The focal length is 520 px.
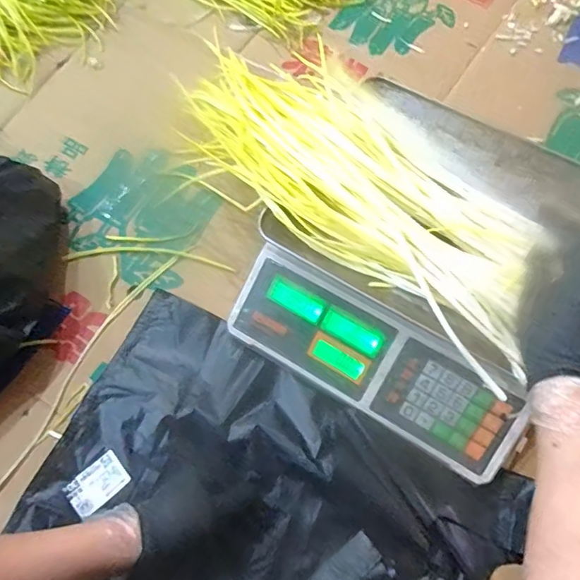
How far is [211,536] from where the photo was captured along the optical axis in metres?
0.522

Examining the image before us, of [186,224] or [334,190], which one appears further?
[186,224]

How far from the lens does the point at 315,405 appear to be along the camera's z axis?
1.835ft

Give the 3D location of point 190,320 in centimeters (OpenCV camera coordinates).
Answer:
(-11.5, 3.6, 60.2)

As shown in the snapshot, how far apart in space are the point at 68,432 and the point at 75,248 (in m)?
0.220

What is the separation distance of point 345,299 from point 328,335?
0.046 meters

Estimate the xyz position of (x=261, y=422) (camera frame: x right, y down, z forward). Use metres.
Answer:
(-0.031, 0.141, 0.554)

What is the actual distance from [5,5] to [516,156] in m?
0.741

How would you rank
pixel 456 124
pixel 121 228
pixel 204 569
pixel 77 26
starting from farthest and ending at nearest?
pixel 77 26 → pixel 121 228 → pixel 456 124 → pixel 204 569

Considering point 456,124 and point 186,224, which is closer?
point 456,124

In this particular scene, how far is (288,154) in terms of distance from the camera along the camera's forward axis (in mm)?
518

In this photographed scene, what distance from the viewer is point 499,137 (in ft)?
1.847

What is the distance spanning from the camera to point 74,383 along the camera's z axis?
23.00 inches

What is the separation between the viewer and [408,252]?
0.490 meters

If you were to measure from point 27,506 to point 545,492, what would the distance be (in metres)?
0.471

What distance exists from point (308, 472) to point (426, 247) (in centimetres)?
25.8

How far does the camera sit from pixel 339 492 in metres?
0.529

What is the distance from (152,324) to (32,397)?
151mm

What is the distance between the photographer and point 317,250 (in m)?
0.520

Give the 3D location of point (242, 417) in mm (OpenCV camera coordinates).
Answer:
(-51, 136, 555)

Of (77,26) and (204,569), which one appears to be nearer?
(204,569)

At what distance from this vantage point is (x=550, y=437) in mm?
320

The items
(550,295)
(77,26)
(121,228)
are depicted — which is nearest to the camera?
(550,295)
